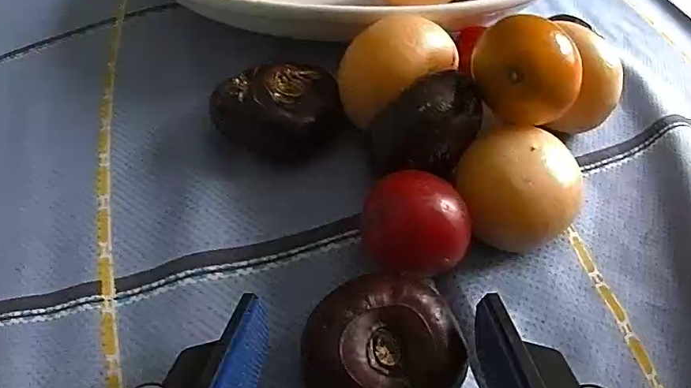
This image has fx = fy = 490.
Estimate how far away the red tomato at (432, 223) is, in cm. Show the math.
True size ~ 3.1 cm
Endpoints: (361, 218), (471, 227)
Size in pixels = sqrt((471 - 361)**2 + (227 - 218)**2) = 110 px
Depth = focal length * true size / size in pixels = 490 * 3.1 / 110 = 13.8 cm
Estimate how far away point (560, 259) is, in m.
0.156
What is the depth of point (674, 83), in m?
0.228
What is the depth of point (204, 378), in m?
0.084
